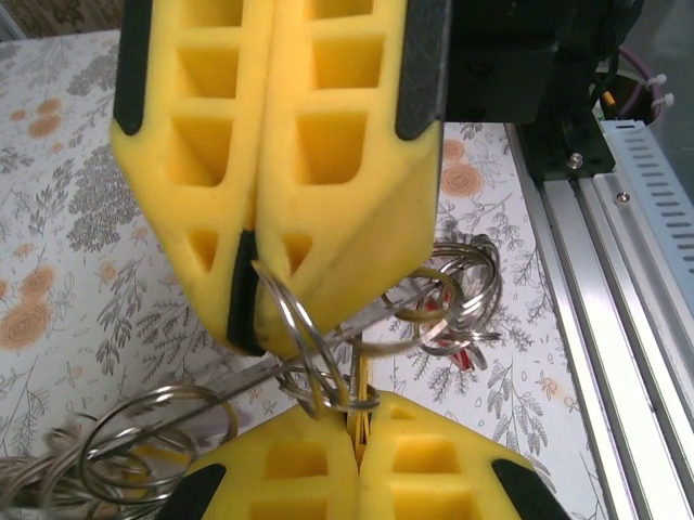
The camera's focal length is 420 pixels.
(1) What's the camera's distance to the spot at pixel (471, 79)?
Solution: 0.106 m
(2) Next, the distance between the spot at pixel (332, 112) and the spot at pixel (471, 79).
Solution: 0.064 m
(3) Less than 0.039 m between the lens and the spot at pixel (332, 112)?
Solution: no
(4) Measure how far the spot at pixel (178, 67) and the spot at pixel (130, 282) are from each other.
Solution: 0.348 m
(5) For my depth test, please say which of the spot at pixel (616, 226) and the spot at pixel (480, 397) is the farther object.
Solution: the spot at pixel (616, 226)
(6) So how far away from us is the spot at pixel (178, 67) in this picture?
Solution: 0.065 m
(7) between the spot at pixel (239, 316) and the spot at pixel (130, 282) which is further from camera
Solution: the spot at pixel (130, 282)
